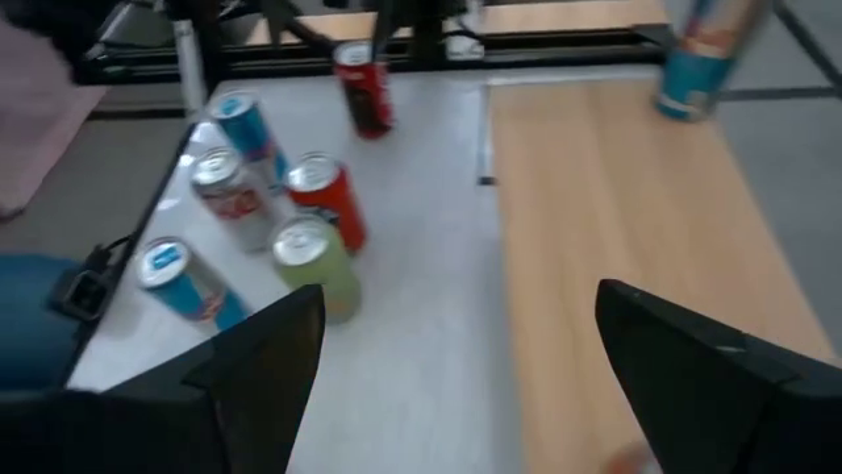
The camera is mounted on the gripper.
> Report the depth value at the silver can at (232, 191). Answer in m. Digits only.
0.440
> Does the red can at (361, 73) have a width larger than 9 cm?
No.
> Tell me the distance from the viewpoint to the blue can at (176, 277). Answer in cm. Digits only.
36.0
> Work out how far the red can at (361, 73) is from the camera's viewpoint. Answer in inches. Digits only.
20.8
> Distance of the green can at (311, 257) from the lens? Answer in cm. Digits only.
37.0
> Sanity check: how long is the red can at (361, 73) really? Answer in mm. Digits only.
126
